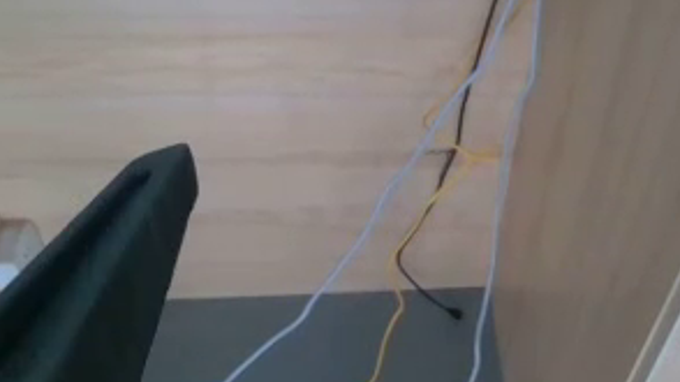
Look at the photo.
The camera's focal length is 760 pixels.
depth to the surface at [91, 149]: 1.097 m.
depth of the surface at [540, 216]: 0.920 m.
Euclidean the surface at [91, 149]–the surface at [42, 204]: 0.142 m.
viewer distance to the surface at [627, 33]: 0.619 m.
